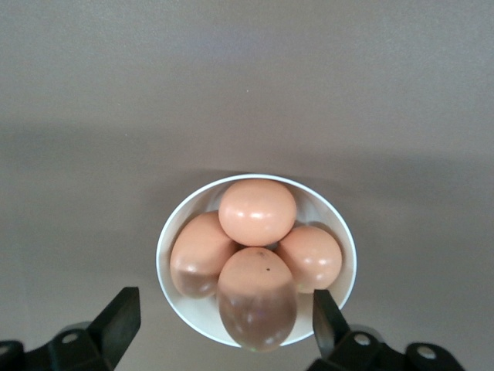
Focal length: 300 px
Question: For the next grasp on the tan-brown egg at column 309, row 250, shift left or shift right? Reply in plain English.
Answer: To bring the tool in line with the tan-brown egg at column 309, row 250, nudge it right.

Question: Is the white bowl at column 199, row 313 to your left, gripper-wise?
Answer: Yes.

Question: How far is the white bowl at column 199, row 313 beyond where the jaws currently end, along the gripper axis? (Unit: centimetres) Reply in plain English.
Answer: In the gripper's forward direction, the gap from the tips to the white bowl at column 199, row 313 measures 2.9 cm.

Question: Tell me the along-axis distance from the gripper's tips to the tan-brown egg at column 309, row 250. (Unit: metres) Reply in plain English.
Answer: The gripper's remaining advance to be level with the tan-brown egg at column 309, row 250 is 0.014 m.

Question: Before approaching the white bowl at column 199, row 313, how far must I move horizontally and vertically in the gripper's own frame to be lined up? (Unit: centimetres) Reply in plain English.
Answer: To center the white bowl at column 199, row 313 on the tool axis, the gripper moves 2.1 cm left and 2.7 cm down.

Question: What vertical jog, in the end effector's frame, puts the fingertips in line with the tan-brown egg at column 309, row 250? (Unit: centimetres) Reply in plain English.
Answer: In the gripper frame, the vertical correction needed to align with the tan-brown egg at column 309, row 250 is 2.1 cm up.

